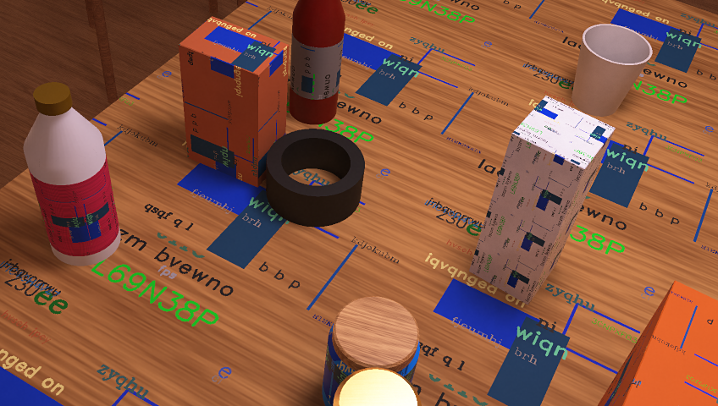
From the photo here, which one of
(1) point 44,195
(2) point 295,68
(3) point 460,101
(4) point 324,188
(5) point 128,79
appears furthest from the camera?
(5) point 128,79

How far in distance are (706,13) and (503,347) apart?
768mm

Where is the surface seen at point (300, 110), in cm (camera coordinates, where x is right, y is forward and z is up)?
(-7.2, 96.4, 11.3)

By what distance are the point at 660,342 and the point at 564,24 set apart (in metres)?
0.73

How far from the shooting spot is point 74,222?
0.75m

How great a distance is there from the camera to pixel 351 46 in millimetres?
1097

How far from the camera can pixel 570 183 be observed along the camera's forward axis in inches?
27.16

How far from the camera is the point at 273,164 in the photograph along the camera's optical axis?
0.85 meters

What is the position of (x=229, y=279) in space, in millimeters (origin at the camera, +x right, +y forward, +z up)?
(-131, 799, -78)

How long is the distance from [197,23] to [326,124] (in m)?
1.71

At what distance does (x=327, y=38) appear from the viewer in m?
0.89

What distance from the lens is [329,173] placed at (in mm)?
919

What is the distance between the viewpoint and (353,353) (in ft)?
2.07

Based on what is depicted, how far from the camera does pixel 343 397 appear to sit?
22.94 inches

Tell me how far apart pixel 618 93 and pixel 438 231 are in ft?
1.07

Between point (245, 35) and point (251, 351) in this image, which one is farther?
point (245, 35)

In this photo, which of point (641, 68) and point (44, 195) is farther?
point (641, 68)
